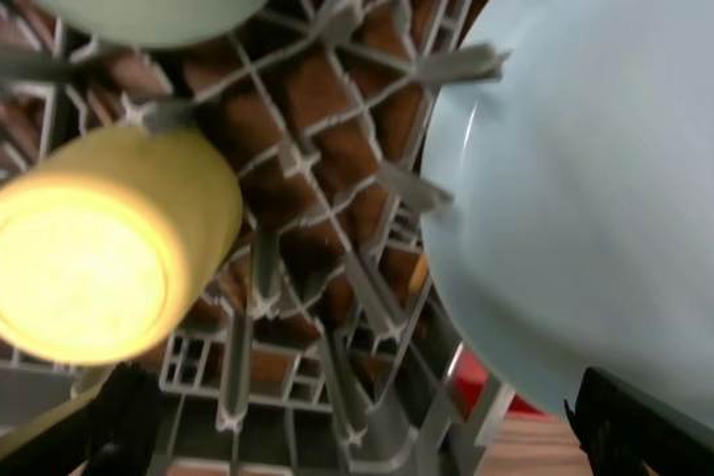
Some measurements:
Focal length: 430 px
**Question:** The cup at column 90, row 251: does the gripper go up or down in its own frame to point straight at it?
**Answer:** Up

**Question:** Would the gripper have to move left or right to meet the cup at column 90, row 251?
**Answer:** Left

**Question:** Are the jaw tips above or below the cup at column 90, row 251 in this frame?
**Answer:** Below

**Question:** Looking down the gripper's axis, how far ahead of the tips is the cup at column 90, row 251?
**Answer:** Approximately 2.7 cm

